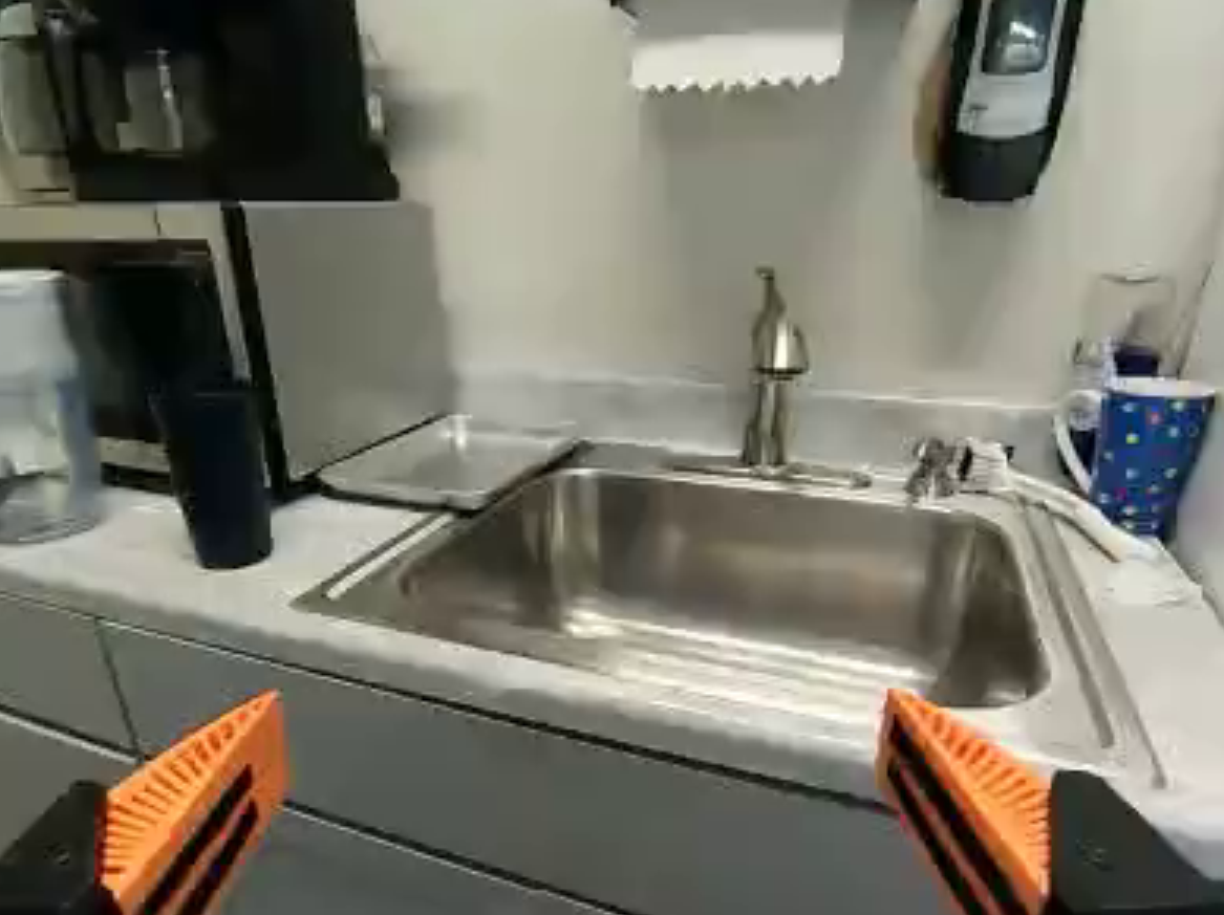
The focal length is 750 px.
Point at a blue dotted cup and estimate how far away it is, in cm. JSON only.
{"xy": [1153, 416], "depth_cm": 68.4}
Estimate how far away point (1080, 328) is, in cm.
81.6
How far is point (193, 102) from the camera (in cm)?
83.3
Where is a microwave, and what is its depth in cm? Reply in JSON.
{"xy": [306, 306], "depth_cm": 82.2}
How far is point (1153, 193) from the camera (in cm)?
77.1
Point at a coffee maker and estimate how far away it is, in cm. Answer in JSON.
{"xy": [202, 48], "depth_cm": 81.5}
